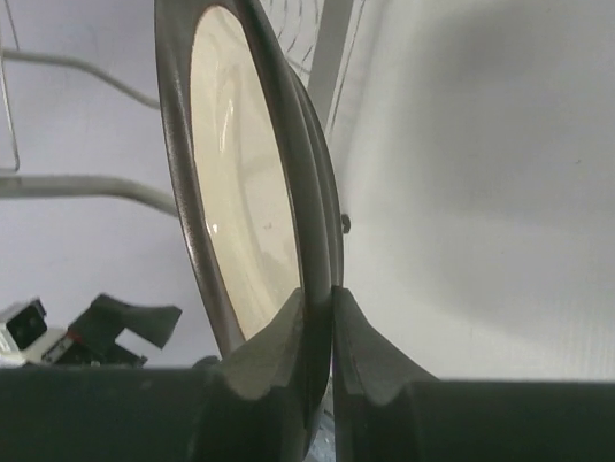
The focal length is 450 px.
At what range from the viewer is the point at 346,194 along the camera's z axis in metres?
0.51

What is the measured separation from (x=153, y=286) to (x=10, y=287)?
0.23 meters

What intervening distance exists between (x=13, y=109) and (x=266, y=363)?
848 mm

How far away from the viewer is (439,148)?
1.258 ft

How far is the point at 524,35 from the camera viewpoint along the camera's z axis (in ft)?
1.00

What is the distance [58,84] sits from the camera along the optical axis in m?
0.77

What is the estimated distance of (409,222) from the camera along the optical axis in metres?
0.42

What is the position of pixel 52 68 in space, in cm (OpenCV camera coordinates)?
(-42.7, -27.2, 76.5)

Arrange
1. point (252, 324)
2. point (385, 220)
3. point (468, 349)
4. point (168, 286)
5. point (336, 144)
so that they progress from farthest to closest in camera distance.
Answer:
point (168, 286)
point (336, 144)
point (385, 220)
point (468, 349)
point (252, 324)

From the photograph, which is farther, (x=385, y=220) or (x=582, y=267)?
(x=385, y=220)

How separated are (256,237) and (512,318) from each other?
0.699 feet

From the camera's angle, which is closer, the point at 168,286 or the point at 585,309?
the point at 585,309

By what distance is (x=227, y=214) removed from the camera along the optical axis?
0.882 feet

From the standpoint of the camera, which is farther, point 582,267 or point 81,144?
point 81,144

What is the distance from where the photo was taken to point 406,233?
429 millimetres

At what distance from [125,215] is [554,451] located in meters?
0.89

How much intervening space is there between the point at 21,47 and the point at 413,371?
906mm

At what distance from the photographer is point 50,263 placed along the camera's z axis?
0.80 m

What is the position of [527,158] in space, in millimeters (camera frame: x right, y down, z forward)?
(155, -52, 311)

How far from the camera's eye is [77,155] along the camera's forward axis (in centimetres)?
79.9

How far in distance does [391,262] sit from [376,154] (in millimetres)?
112

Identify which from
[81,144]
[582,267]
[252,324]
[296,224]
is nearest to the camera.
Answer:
[296,224]

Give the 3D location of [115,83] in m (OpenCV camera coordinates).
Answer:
(-0.339, -0.261, 0.806)
